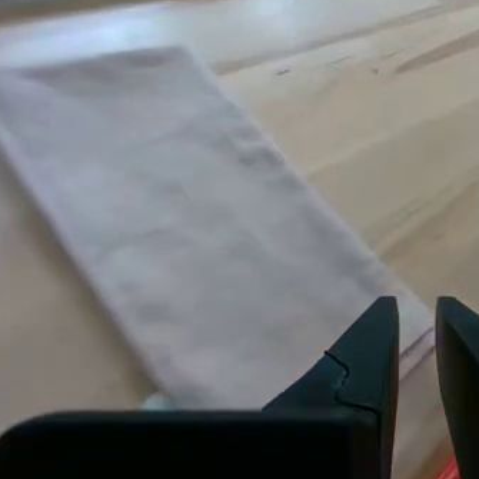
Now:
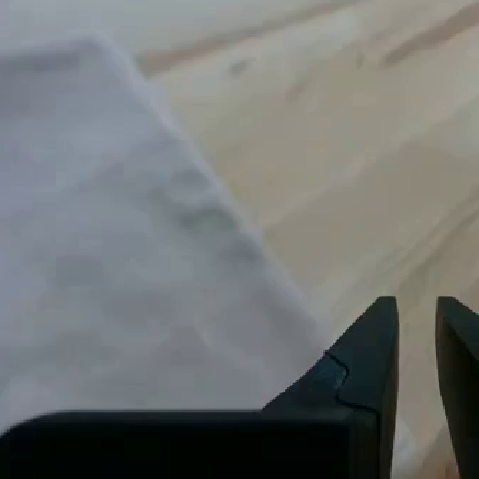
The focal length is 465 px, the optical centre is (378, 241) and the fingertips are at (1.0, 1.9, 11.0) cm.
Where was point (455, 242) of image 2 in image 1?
[470, 196]
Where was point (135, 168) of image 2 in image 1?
[207, 125]
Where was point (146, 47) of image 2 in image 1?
[217, 58]
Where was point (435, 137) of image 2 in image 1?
[444, 122]
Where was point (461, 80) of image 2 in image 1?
[462, 84]
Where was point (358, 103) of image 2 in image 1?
[375, 97]
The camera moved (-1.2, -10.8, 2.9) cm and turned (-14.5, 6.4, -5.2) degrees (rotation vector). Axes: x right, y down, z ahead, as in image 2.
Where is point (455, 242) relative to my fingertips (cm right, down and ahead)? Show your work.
Match in image 1: (470, 196)
Lens distortion: small
Without the rotation = (470, 196) rotated by (14.5, -6.4, 5.2) degrees = (430, 80)
Parallax in y = 80 − 242 = -162 px
Pixels from centre = 80 − 241 = -161 px
Depth = (focal length × move down − pixels from centre × move ahead) / parallax = (465 × (-10.8) − (-161) × 2.9) / (-162) = (-5022 − (-466.9)) / (-162) = -4555.1 / (-162) = 28.1 cm
Right of the camera = (x − centre x) × depth / focal length = (455 − 378) × 28.1 / 465 = 4.7 cm
Down from the camera = (y − centre y) × depth / focal length = (242 − 241) × 28.1 / 465 = 0.1 cm
From the fingertips = (right, down, depth) − fingertips = (4.7, 0.1, 28.1) − (1.0, 1.9, 11.0) = (3.7, -1.8, 17.1) cm
Between the fingers? no
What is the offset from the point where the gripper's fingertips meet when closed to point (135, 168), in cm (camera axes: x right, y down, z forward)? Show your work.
Match in image 1: (207, 125)
Lens distortion: small
Without the rotation = (207, 125) rotated by (14.5, -6.4, 5.2) degrees = (141, -43)
Parallax in y = -43 − 168 = -211 px
Pixels from centre = -43 − 241 = -284 px
Depth = (focal length × move down − pixels from centre × move ahead) / parallax = (465 × (-10.8) − (-284) × 2.9) / (-211) = (-5022 − (-823.6)) / (-211) = -4198.4 / (-211) = 19.9 cm
Right of the camera = (x − centre x) × depth / focal length = (135 − 378) × 19.9 / 465 = -10.4 cm
Down from the camera = (y − centre y) × depth / focal length = (168 − 241) × 19.9 / 465 = -3.1 cm
From the fingertips = (right, down, depth) − fingertips = (-10.4, -3.1, 19.9) − (1.0, 1.9, 11.0) = (-11.4, -5.0, 8.9) cm
Between the fingers? no
